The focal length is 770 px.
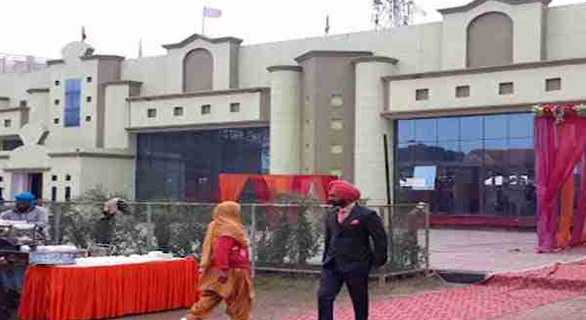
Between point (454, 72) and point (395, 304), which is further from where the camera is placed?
point (454, 72)

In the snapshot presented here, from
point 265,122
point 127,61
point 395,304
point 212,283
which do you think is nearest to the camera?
point 212,283

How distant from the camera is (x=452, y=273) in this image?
42.1 ft

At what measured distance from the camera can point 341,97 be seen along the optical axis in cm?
2960

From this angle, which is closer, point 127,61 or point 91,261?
point 91,261

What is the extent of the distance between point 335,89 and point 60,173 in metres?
14.0

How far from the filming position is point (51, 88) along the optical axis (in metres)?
39.9

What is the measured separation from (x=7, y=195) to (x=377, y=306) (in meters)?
33.1

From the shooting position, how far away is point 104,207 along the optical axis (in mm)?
13559

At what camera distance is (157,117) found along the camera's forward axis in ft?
117

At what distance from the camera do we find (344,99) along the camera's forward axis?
97.1 feet

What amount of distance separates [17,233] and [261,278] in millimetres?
4313

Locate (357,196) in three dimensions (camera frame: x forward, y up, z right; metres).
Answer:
(7.55, -0.36, 0.63)

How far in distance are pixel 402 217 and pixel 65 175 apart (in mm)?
25912

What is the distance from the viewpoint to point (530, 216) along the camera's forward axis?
2496cm

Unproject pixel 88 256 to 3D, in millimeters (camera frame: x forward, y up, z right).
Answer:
(10806, -1316, -2767)

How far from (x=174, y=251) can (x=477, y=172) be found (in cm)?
1550

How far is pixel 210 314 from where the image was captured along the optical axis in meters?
9.81

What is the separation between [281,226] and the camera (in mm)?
12959

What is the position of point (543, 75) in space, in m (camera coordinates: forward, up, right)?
(24.24, 2.72, 8.00)

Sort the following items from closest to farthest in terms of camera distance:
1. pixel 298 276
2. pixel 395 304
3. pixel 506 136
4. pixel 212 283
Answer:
pixel 212 283, pixel 395 304, pixel 298 276, pixel 506 136

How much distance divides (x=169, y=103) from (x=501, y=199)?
16020mm

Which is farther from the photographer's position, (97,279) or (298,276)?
(298,276)
